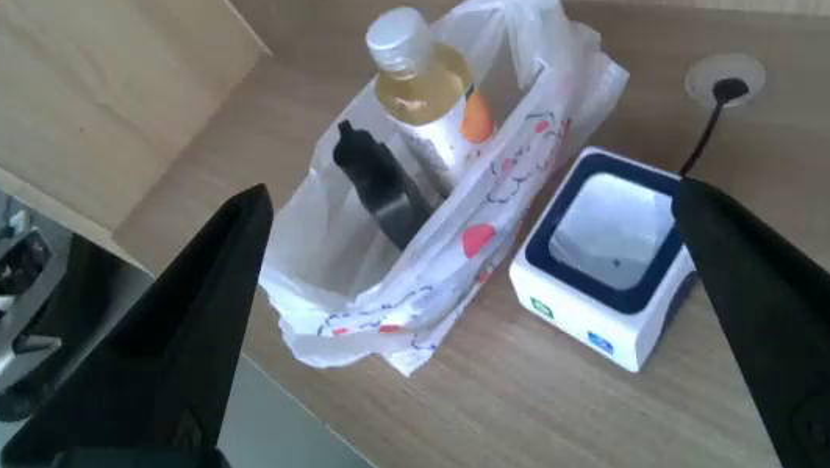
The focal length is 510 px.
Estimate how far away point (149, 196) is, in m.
0.658
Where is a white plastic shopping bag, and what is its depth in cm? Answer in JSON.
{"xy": [446, 243], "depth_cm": 34.6}
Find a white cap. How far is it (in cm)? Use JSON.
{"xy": [399, 39], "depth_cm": 31.7}
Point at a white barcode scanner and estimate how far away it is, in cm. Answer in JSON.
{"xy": [608, 259], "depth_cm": 30.8}
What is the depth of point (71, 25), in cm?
55.8
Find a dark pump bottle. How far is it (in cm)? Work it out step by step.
Pixel: (383, 188)
Endpoints: (357, 196), (399, 166)
Size in pixels = √((399 - 357)² + (196 - 166)²) = 52 px
True size ≈ 3.7 cm
Depth = focal length · true size / size in pixels = 510 · 3.7 / 52 = 36.3 cm
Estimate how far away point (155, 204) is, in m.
0.642
